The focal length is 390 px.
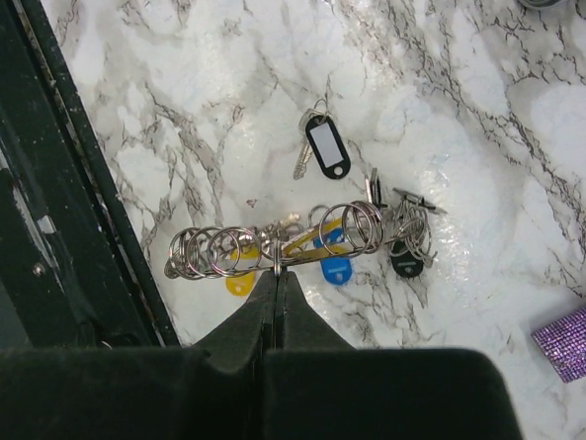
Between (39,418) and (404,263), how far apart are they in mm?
276

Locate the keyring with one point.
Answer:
(273, 242)

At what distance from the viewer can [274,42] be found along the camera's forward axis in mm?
284

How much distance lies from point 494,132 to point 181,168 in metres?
0.233

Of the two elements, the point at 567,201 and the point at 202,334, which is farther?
the point at 202,334

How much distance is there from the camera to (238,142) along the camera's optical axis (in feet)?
0.985

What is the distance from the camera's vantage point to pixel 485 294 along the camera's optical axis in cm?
27.9

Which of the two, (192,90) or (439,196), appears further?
(192,90)

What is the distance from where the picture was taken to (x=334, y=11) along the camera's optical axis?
0.895 feet

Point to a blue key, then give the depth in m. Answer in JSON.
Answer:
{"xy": [335, 271], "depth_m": 0.295}

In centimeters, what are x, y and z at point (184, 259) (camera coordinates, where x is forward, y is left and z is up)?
(17.5, 4.9, -1.8)

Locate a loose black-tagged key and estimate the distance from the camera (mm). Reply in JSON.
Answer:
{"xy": [326, 148], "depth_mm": 285}

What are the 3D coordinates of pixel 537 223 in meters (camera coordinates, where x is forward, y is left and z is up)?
(0.265, -0.169, -0.003)

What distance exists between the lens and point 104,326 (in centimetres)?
35.1

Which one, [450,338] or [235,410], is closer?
[235,410]

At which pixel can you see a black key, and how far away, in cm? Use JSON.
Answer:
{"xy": [406, 263], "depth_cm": 28.6}

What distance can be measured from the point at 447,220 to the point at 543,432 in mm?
179

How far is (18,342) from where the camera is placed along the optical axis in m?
0.371

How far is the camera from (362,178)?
0.285 m

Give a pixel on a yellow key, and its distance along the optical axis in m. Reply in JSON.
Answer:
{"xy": [239, 284], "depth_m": 0.316}

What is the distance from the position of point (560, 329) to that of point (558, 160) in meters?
0.113

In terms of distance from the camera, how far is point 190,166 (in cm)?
31.1
